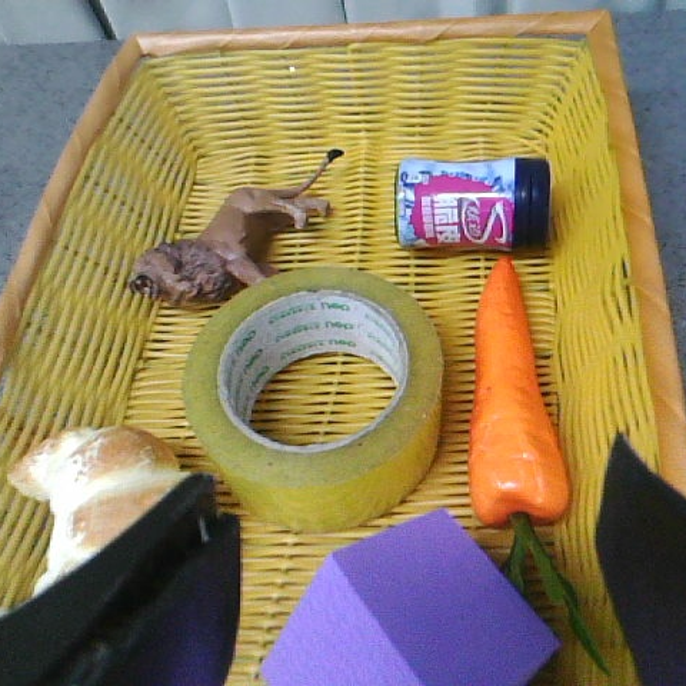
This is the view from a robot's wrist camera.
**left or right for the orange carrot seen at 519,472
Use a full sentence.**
The orange carrot seen at 519,472 lies to the gripper's right.

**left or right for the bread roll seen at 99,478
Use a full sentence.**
The bread roll seen at 99,478 lies to the gripper's left.

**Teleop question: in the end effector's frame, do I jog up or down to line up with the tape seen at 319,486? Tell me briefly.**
It's down.

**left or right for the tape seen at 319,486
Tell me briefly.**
The tape seen at 319,486 lies to the gripper's left.

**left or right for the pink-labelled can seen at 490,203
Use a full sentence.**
The pink-labelled can seen at 490,203 lies to the gripper's right.

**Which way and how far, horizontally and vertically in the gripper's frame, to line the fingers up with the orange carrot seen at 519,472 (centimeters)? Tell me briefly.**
Shift 4 centimeters to the right and 8 centimeters down.

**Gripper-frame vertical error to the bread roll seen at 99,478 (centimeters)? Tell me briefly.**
It's 8 centimeters down in the gripper's frame.

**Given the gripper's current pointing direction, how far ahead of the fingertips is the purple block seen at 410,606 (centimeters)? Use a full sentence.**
The along-axis distance from the fingertips to the purple block seen at 410,606 works out to 7 centimeters.

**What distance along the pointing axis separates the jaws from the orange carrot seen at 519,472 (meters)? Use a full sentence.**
Projected onto the approach axis, the distance from the fingertips to the orange carrot seen at 519,472 comes to 0.14 meters.

